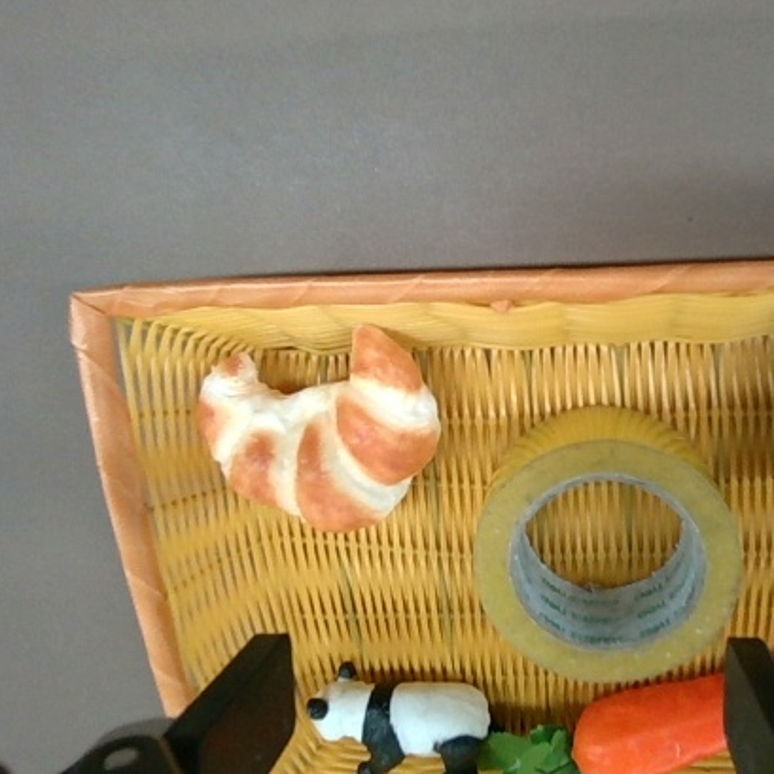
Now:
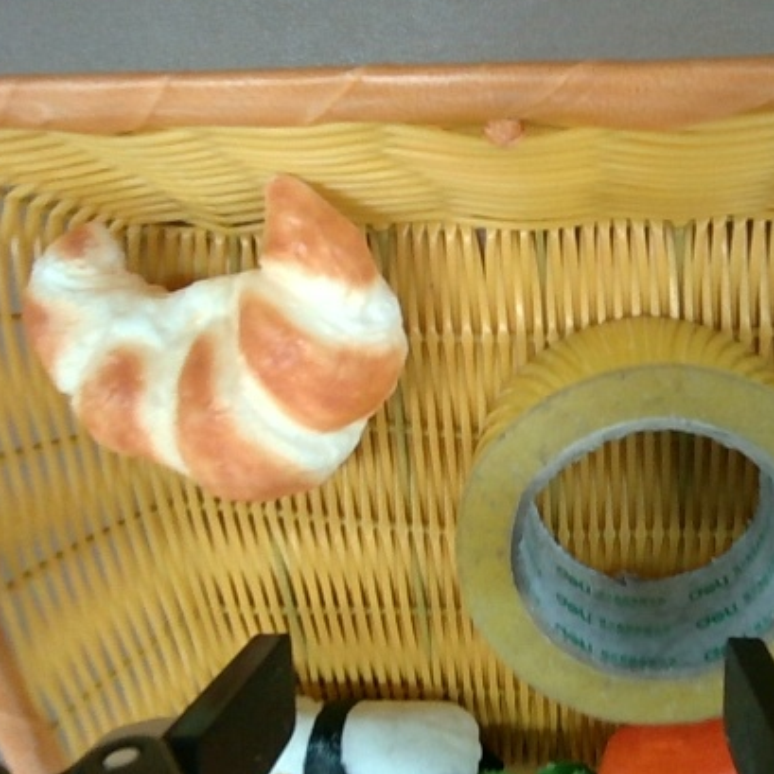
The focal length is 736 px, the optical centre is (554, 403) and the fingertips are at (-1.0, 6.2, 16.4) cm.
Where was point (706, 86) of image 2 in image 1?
[619, 281]
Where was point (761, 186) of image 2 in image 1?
[666, 325]
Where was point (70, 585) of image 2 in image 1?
[214, 589]
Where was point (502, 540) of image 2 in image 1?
[503, 553]
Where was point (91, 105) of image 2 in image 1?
[264, 295]
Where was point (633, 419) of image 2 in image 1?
[585, 474]
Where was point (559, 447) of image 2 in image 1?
[539, 493]
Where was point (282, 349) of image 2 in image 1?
[366, 432]
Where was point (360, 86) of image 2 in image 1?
[421, 285]
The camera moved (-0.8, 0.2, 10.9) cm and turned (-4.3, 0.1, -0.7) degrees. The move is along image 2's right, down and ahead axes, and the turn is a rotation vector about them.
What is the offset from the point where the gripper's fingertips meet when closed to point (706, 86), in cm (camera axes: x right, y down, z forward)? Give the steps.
In image 1: (619, 281)
Lens distortion: small
Corrected for the turn = (619, 281) rotated by (4.3, -0.1, 0.7) degrees = (621, 224)
Shift in y = 224 − 86 = 138 px
Pixels from centre = 224 − 403 = -179 px
Depth = (focal length × move down − pixels from centre × move ahead) / shift = (736 × 0.2 − (-179) × 10.9) / 138 = (147.2 − (-1951.1)) / 138 = 2098.3 / 138 = 15.2 cm
Right of the camera = (x − centre x) × depth / focal length = (706 − 554) × 15.2 / 736 = 3.1 cm
Down from the camera = (y − centre y) × depth / focal length = (86 − 403) × 15.2 / 736 = -6.5 cm
From the fingertips = (right, down, depth) − fingertips = (3.1, -6.5, 15.2) − (-1.0, 6.2, 16.4) = (4.1, -12.7, -1.2) cm
Between the fingers? no
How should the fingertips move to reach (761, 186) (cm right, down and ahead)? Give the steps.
In image 1: (666, 325)
Lens distortion: small
Corrected for the turn = (666, 325) rotated by (4.3, -0.1, 0.7) degrees = (667, 270)
Shift in x = 667 − 761 = -94 px
Pixels from centre = 667 − 554 = 113 px
Depth = (focal length × move right − pixels from centre × move ahead) / shift = (736 × (-0.8) − 113 × 10.9) / (-94) = (-588.8 − 1231.7) / (-94) = -1820.5 / (-94) = 19.4 cm
Right of the camera = (x − centre x) × depth / focal length = (761 − 554) × 19.4 / 736 = 5.5 cm
Down from the camera = (y − centre y) × depth / focal length = (186 − 403) × 19.4 / 736 = -5.7 cm
From the fingertips = (right, down, depth) − fingertips = (5.5, -5.7, 19.4) − (-1.0, 6.2, 16.4) = (6.5, -11.9, 3.0) cm
Between the fingers? no
